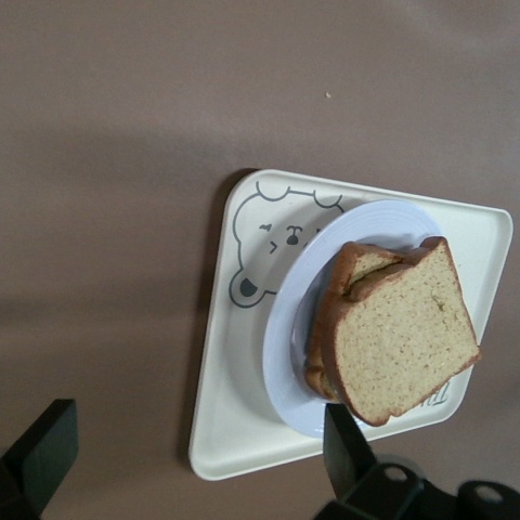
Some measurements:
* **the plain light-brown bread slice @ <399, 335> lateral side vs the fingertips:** right
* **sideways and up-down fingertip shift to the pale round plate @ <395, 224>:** 15.2 cm right, 7.9 cm up
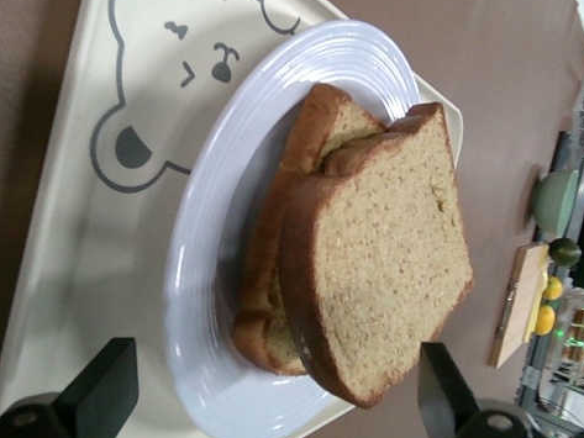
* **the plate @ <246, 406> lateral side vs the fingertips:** left
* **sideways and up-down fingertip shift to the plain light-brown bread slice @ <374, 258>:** 3.9 cm right, 2.6 cm up
